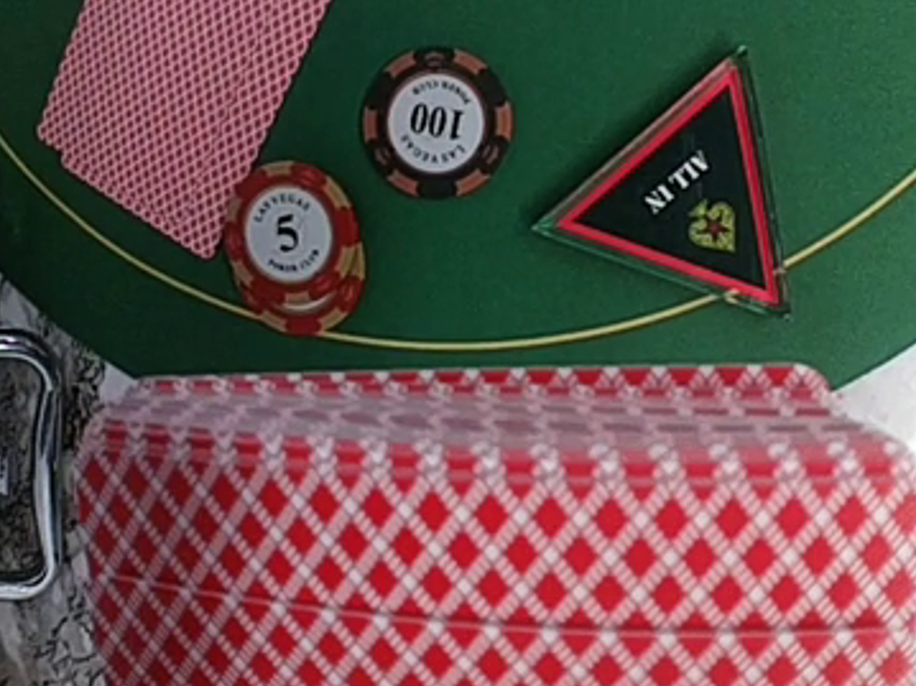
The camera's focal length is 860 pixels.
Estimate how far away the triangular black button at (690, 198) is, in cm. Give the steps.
Actual size: about 5.5 cm
Edge pixels: (664, 271), (741, 65)
Size in pixels = sqrt((741 - 664)^2 + (271 - 65)^2) = 220 px
Depth = focal length * actual size / size in pixels = 860 * 5.5 / 220 = 21.5 cm
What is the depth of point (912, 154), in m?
0.20
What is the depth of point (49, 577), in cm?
26.6
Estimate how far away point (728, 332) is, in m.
0.22
